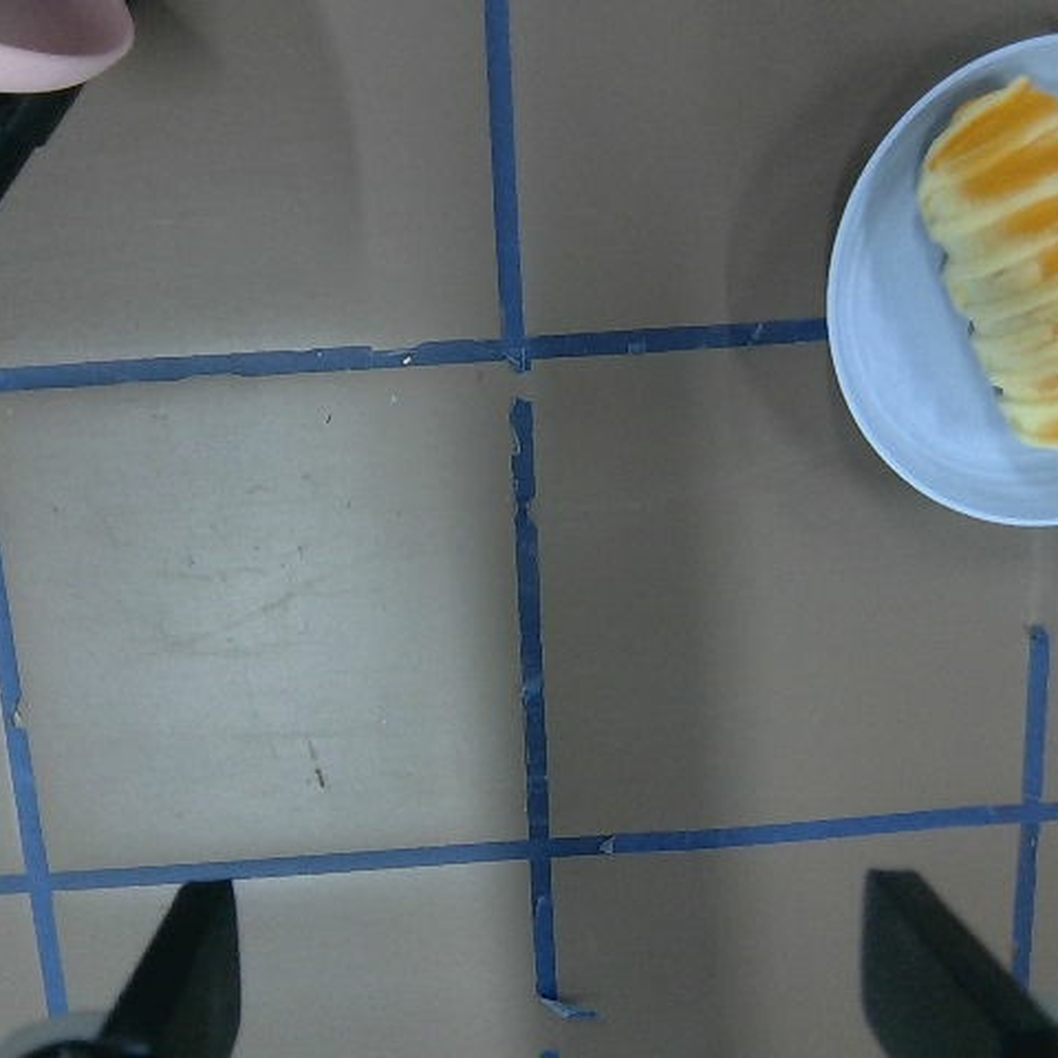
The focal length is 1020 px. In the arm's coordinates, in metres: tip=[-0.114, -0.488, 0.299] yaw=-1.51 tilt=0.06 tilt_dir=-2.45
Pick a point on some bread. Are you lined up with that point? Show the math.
Bread: at (1041, 265)
Spot straight below the gripper: (470, 550)
Error right in the picture ≈ 0.225 m
Error up in the picture ≈ 0.117 m
Picture right, in the arm's axes = (cos(yaw), sin(yaw)) = (cos(-1.51), sin(-1.51)) = (0.061, -0.998)
Picture up, in the arm's axes = (-sin(yaw), cos(yaw)) = (0.998, 0.061)
Move = error right * picture right + error up * picture up = 0.225 * (0.061, -0.998) + 0.117 * (0.998, 0.061) = (0.130, -0.217) m
Target = tip + move = (-0.114, -0.488) + (0.130, -0.217) = (0.016, -0.705) m
Distance to move = sqrt(0.130^2 + (-0.217)^2) = 0.253 m
Lined up (within 0.02 m)? 0.253 >= 0.02, so no
